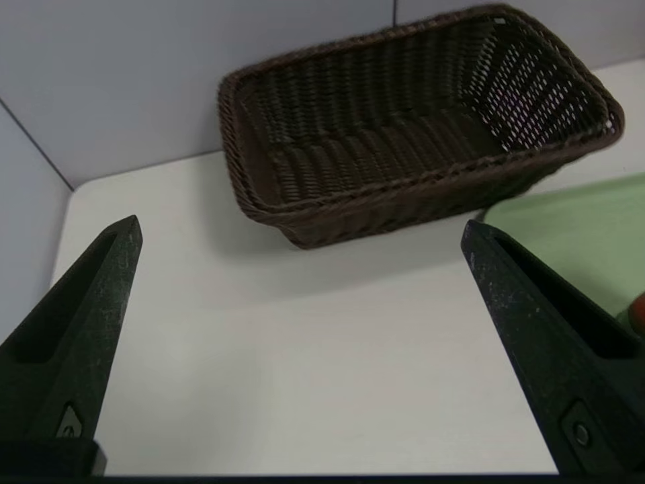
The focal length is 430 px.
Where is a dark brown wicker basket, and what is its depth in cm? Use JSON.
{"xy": [400, 125], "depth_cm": 47.3}
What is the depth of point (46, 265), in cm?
47.0
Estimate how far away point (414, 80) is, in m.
0.449
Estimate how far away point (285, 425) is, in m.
0.331
